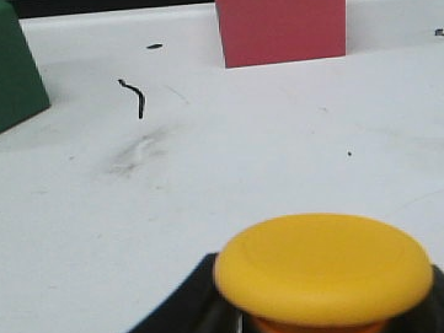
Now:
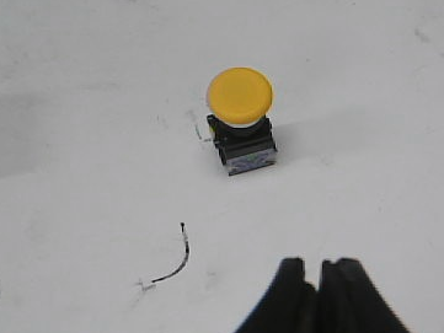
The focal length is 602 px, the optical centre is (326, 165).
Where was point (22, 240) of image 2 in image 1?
out of view
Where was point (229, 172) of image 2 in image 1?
out of view
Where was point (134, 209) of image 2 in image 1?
out of view
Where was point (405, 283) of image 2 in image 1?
out of view
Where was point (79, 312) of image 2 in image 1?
out of view
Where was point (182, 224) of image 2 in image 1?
out of view
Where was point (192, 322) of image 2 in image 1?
out of view
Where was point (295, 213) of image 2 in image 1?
out of view
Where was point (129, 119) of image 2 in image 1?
out of view
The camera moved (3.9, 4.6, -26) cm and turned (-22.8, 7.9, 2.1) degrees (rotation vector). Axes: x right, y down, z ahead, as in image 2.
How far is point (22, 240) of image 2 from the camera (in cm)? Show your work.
In image 1: out of view, so can't triangulate
Depth by eye: about 37.3 cm
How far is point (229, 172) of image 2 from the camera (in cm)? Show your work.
In image 1: out of view, so can't triangulate
Depth by eye: about 39.9 cm
